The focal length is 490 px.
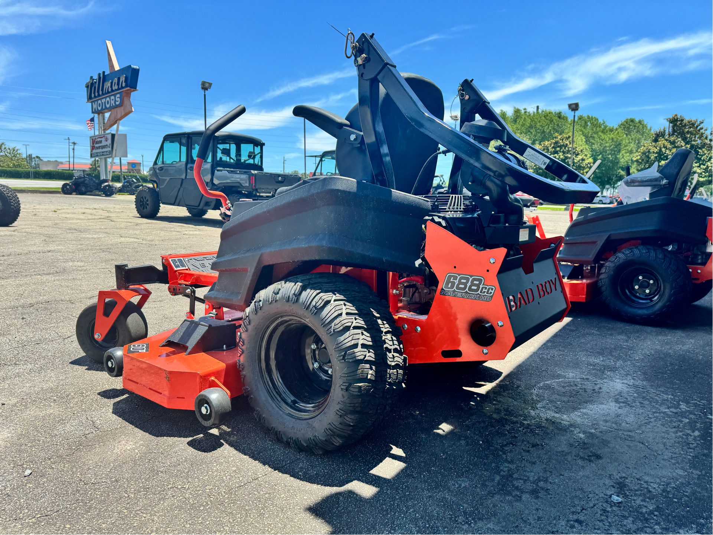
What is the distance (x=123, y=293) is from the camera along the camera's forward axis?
393 cm

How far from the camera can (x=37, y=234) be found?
11.3 metres

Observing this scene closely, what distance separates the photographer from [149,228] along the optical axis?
13.8m

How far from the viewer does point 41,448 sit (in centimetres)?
271

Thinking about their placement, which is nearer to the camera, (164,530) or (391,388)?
(164,530)

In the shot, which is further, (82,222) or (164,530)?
(82,222)

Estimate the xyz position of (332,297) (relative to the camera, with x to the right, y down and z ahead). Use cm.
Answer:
(-12, 15, 251)

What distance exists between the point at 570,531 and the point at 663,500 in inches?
23.4

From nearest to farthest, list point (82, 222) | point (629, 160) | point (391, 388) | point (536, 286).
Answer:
point (391, 388)
point (536, 286)
point (82, 222)
point (629, 160)

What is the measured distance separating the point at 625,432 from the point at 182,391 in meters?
2.70

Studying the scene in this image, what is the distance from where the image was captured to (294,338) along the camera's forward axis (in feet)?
9.88

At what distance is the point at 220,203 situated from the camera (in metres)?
15.4

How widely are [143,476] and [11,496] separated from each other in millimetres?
566

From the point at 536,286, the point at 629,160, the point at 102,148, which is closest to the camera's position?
the point at 536,286

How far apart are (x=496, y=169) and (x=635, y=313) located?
414 centimetres

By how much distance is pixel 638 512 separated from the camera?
87.9 inches

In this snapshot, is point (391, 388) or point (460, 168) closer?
point (391, 388)

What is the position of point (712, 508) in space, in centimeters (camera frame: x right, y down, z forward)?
(163, 111, 226)

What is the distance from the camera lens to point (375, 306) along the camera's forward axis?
8.51 ft

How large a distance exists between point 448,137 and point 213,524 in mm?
2175

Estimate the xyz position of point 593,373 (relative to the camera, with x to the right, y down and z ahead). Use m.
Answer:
(1.97, 0.88, 4.09)

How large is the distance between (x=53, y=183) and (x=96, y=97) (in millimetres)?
23944

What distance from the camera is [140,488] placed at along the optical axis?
7.70ft
